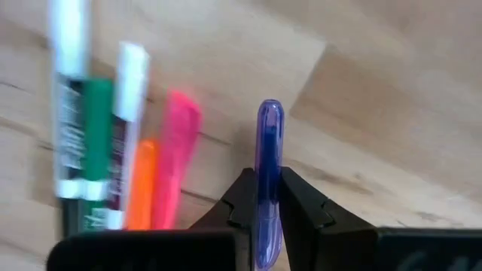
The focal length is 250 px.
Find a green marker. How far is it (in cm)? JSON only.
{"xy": [98, 105], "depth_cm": 10.1}
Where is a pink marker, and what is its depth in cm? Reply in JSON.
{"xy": [183, 112], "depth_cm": 10.7}
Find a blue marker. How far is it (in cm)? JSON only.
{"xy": [269, 113], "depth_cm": 10.3}
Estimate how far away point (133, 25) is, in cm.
9.4
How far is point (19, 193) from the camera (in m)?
0.13
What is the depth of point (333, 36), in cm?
9.5
